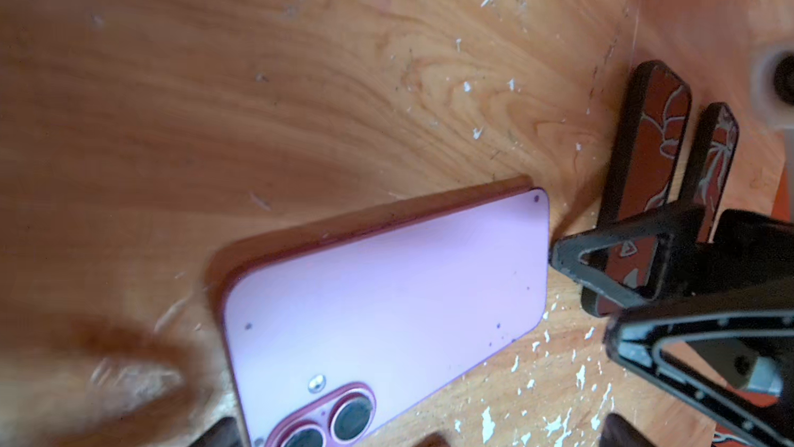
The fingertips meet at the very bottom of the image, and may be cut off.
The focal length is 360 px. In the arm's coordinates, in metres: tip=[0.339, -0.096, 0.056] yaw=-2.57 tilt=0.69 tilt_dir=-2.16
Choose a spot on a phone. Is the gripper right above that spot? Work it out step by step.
Phone: at (357, 322)
Going straight down, the gripper lands at: (348, 369)
Gap right in the image ~ 0.003 m
Gap up in the image ~ 0.016 m
Image right, in the arm's axes = (cos(yaw), sin(yaw)) = (cos(-2.57), sin(-2.57)) = (-0.841, -0.541)
Image up, in the arm's axes = (-sin(yaw), cos(yaw)) = (0.541, -0.841)
Move = gap right * image right + gap up * image up = 0.003 * (-0.841, -0.541) + 0.016 * (0.541, -0.841) = (0.006, -0.015) m
Target = tip + move = (0.339, -0.096) + (0.006, -0.015) = (0.345, -0.111) m
Distance to move = sqrt(0.006**2 + (-0.015)**2) = 0.016 m
Lined up (within 0.02 m)? 0.016 < 0.02, so yes
